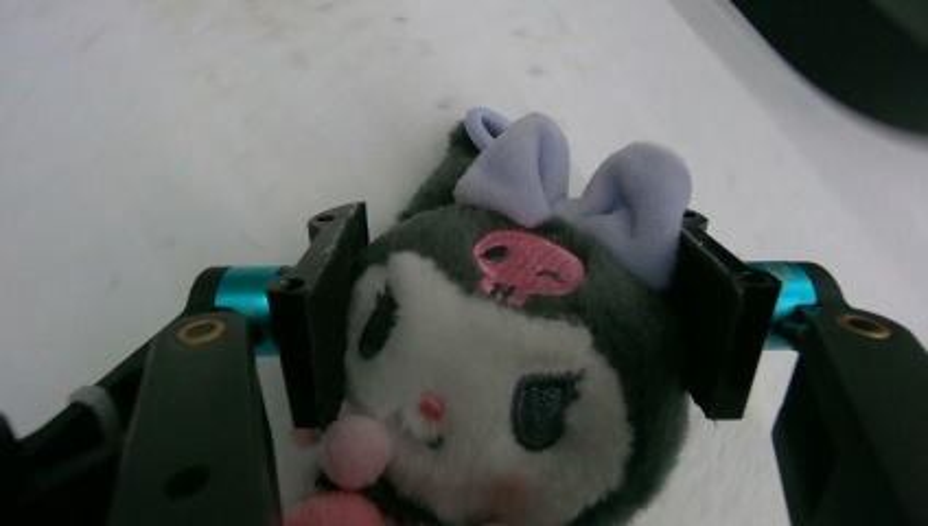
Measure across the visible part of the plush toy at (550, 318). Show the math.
True size ≈ 5.7 cm
Edges: (351, 317), (672, 320)
Size in pixels = √((672 − 351)² + (320 − 317)²) = 321 px
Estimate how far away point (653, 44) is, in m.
0.160
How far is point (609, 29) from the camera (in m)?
0.158
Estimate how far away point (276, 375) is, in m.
0.096
